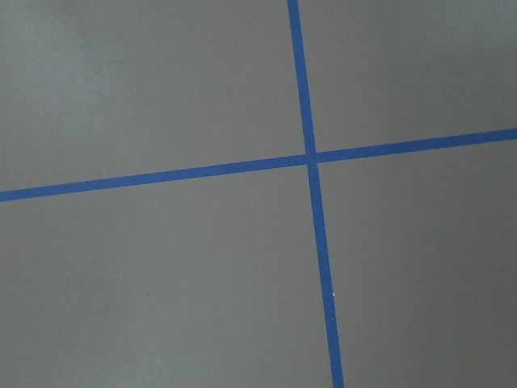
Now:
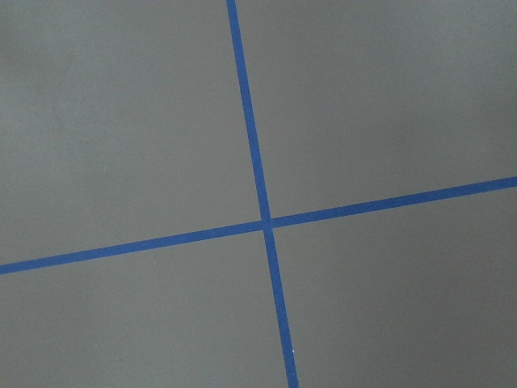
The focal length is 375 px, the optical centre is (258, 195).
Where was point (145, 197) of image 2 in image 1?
[178, 124]
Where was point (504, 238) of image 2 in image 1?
out of view
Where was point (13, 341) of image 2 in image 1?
[34, 271]
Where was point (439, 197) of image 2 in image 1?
[505, 136]
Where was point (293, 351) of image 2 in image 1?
[333, 294]
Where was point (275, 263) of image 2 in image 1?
[319, 201]
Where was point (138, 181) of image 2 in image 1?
[171, 106]
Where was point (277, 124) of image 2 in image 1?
[328, 47]
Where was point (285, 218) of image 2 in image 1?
[332, 153]
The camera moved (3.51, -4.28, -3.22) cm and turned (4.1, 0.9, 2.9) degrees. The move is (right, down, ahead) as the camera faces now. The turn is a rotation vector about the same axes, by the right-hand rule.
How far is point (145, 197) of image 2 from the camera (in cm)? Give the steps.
Match in image 1: (178, 124)
Lens distortion: small
Corrected for the turn = (178, 124) rotated by (-4.1, -0.9, -2.9) degrees = (170, 155)
Parallax in y = 155 - 197 = -42 px
Pixels from centre = 155 - 195 = -40 px
Depth = (focal length * move down - pixels from centre * move ahead) / parallax = (375 * (-4.28) - (-40) * (-3.22)) / (-42) = (-1605 - 128.8) / (-42) = -1733.8 / (-42) = 41.3 cm
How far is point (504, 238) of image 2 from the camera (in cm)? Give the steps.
Match in image 1: out of view, so can't triangulate
Depth by eye: about 37.5 cm
